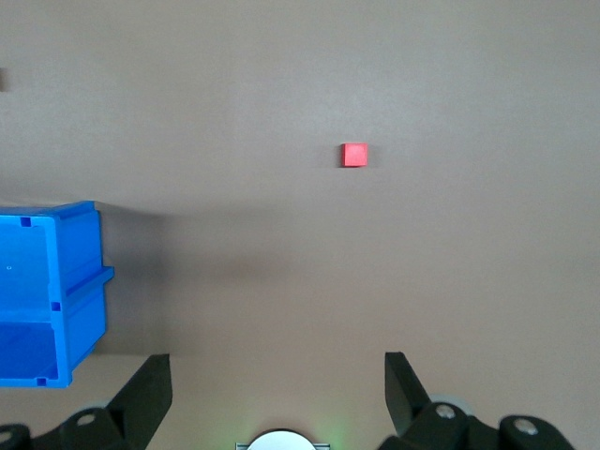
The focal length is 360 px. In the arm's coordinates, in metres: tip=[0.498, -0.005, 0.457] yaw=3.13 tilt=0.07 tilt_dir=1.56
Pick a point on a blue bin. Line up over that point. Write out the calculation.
Blue bin: at (54, 276)
Going straight down, the gripper lands at: (293, 210)
Error right in the picture ≈ -0.311 m
Error up in the picture ≈ -0.062 m
Picture right, in the arm's axes = (cos(yaw), sin(yaw)) = (cos(3.13), sin(3.13)) = (-1.000, 0.012)
Picture up, in the arm's axes = (-sin(yaw), cos(yaw)) = (-0.012, -1.000)
Move = error right * picture right + error up * picture up = -0.311 * (-1.000, 0.012) + (-0.062) * (-0.012, -1.000) = (0.312, 0.058) m
New position = tip + move = (0.498, -0.005) + (0.312, 0.058) = (0.810, 0.053) m
Length of the move = sqrt(0.312^2 + 0.058^2) = 0.317 m
Lined up before moving (within 0.02 m)? 0.317 >= 0.02, so no
